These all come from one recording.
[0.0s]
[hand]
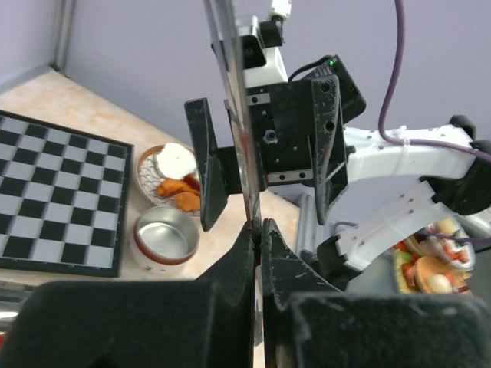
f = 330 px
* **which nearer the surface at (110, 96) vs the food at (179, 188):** The food at (179, 188)
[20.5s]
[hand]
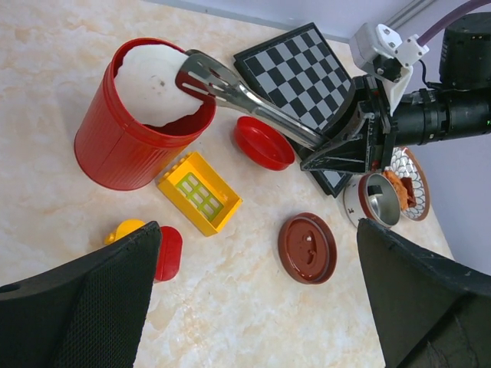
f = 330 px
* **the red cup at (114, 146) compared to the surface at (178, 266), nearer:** The red cup at (114, 146)
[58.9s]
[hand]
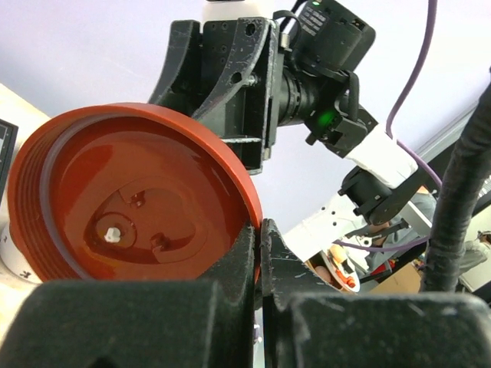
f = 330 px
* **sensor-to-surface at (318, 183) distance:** 895 mm
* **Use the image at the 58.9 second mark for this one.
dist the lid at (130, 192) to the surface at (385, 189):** 455 mm
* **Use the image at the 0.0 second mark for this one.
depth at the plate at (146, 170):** 701 mm
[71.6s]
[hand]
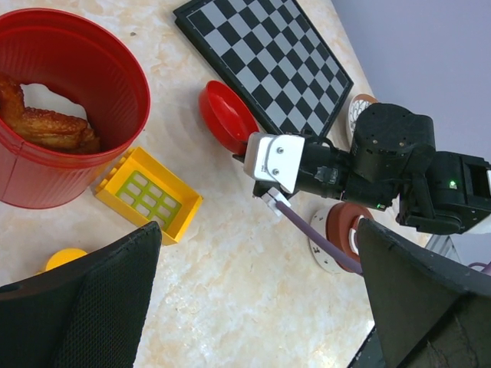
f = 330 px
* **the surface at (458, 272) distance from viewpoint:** 84 mm
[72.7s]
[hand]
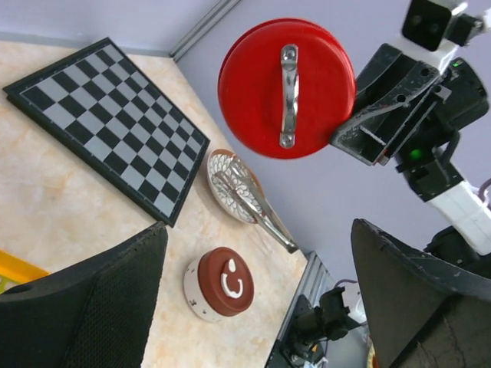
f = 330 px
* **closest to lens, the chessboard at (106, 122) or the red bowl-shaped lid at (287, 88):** The red bowl-shaped lid
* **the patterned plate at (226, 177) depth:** 742 mm
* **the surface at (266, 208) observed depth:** 837 mm
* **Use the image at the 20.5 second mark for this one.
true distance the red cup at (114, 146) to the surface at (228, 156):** 225 mm
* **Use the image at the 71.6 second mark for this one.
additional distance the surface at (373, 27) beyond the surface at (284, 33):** 229 mm
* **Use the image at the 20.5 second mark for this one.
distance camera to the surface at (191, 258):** 434 mm
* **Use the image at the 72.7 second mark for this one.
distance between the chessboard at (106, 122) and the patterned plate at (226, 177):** 267 mm
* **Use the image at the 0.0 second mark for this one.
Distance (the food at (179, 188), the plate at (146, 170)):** 79 mm
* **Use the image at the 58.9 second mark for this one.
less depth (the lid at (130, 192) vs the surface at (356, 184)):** The lid at (130, 192)
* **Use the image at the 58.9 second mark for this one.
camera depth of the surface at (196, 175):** 149 mm
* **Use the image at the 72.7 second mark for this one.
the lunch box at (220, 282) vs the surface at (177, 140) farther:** The surface at (177, 140)
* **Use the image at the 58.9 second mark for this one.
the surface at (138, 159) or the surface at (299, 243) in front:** The surface at (138, 159)
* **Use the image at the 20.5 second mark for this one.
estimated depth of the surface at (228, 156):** 524 mm
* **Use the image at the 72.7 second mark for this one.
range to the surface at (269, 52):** 237 mm
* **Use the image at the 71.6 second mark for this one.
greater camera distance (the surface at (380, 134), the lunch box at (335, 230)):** The lunch box at (335, 230)
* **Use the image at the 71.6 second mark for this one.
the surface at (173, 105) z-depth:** 450 mm
